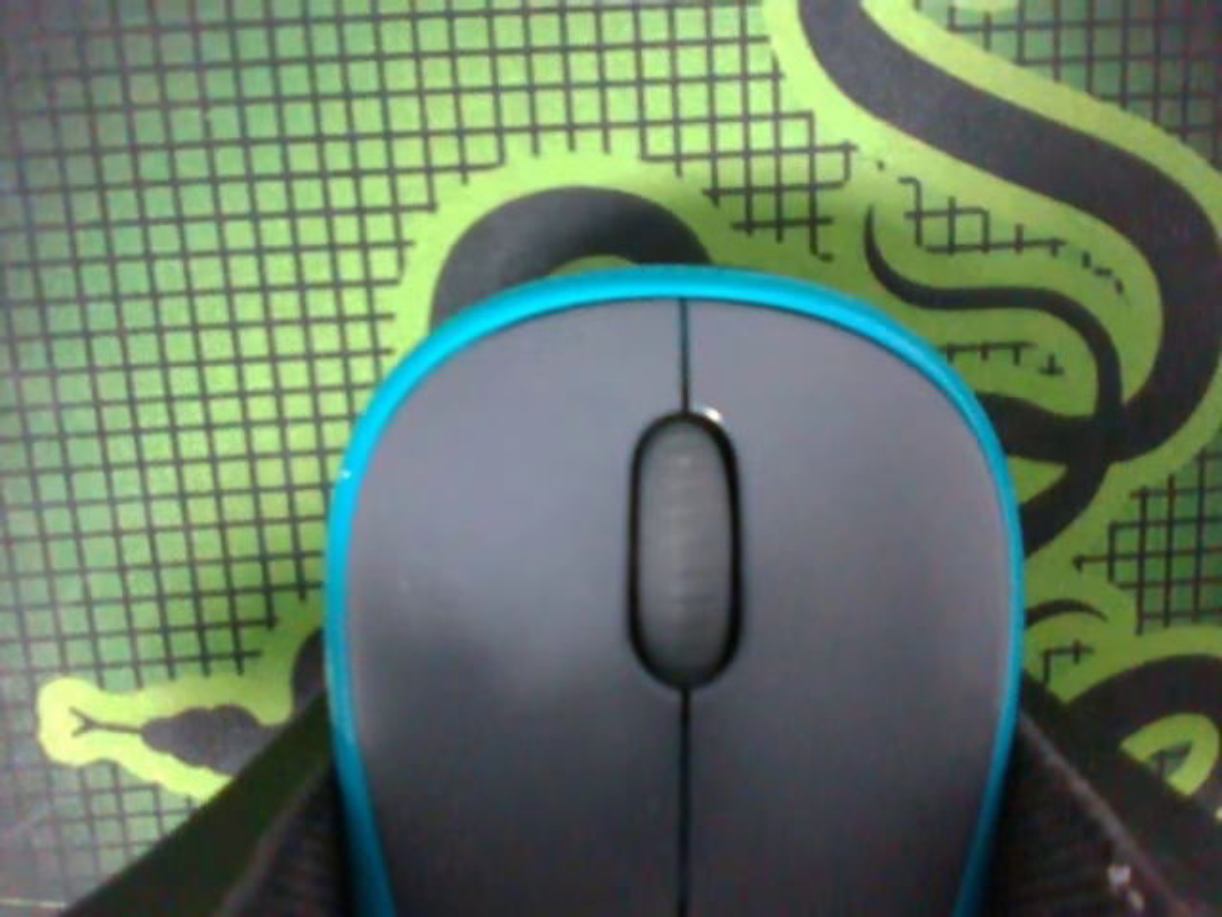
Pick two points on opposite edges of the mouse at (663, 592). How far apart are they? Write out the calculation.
True size ≈ 5.4 cm
Endpoints: (325, 592), (1020, 592)
Size in pixels = 1020 - 325 = 695 px
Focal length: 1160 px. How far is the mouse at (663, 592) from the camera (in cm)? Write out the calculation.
Distance = focal length · true size / size in pixels = 1160 · 5.4 / 695 = 9.0 cm
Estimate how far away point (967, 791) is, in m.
0.090
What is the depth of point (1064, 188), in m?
0.126
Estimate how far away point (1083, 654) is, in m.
0.137
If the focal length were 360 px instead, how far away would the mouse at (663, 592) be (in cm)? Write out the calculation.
Distance = focal length · true size / size in pixels = 360 · 5.4 / 695 = 2.8 cm
